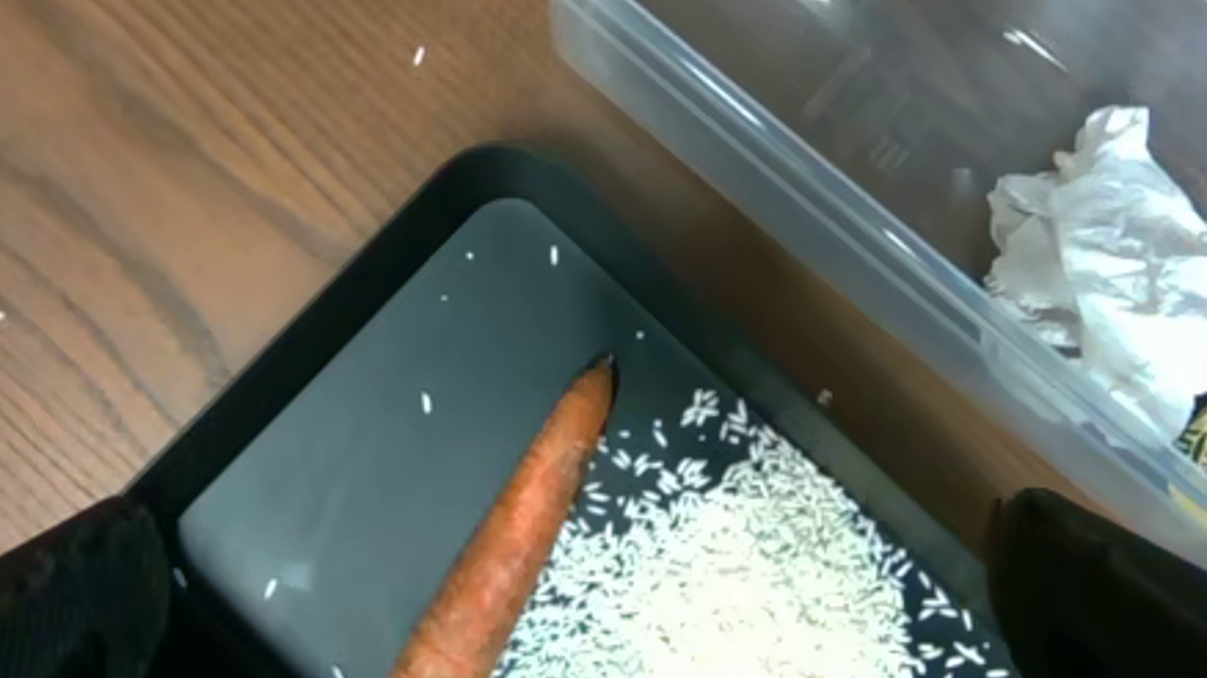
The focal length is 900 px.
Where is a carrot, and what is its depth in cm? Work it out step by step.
Pixel: (456, 649)
Endpoints: (477, 526), (542, 563)
Apparent size = √((542 - 477)² + (563 - 526)²) = 75 px
True size ≈ 2.3 cm
Distance from the camera = focal length × true size / apparent size = 900 × 2.3 / 75 = 27.6 cm
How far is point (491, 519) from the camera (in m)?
0.274
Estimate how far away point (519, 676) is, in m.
0.282
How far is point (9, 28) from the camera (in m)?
0.310
